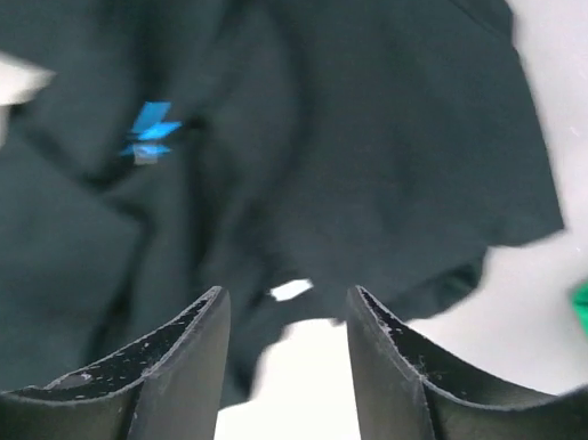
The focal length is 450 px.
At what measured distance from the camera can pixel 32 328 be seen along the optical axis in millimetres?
280

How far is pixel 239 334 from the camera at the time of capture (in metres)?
0.300

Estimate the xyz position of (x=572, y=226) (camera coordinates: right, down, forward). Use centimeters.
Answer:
(18.6, 0.4, 29.5)

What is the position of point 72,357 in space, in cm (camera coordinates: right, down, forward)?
(-13.9, 8.6, 27.7)

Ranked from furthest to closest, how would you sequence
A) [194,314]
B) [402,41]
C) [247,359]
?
[247,359], [402,41], [194,314]

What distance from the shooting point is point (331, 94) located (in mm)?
272

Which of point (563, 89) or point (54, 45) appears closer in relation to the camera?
point (54, 45)

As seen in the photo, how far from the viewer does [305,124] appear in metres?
0.277

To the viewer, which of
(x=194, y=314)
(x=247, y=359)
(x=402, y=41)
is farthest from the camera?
(x=247, y=359)

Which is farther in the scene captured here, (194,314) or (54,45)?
(54,45)

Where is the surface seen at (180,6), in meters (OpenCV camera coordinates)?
(-0.063, -0.120, 0.254)

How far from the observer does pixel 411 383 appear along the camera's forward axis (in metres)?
0.073

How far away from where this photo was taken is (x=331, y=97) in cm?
27.3

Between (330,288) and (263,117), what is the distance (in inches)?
4.72

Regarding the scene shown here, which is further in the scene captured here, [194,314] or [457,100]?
[457,100]

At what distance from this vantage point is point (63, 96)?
0.797 feet

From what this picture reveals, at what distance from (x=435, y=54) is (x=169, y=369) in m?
0.248

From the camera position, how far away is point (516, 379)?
1.039 feet

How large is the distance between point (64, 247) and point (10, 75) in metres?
0.113

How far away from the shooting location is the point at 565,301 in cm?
30.5

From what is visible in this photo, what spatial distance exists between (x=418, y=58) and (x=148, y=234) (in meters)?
0.194

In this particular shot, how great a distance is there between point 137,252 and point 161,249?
1.6 cm
